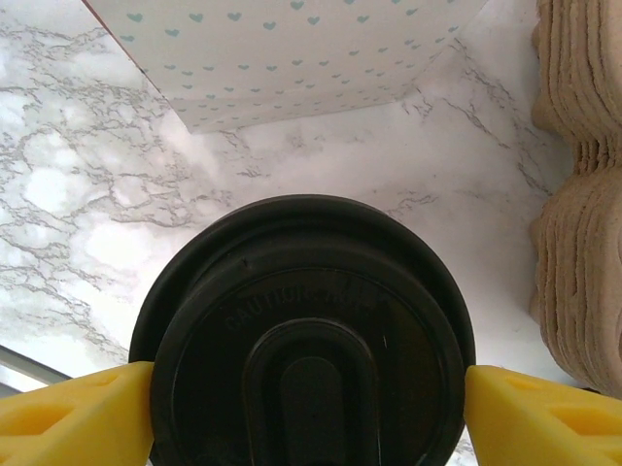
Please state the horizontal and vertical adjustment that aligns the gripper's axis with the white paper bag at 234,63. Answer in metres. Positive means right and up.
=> (-0.026, 0.069)
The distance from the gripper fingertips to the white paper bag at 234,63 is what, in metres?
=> 0.099
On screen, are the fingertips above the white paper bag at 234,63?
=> no
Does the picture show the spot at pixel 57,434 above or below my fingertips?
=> below
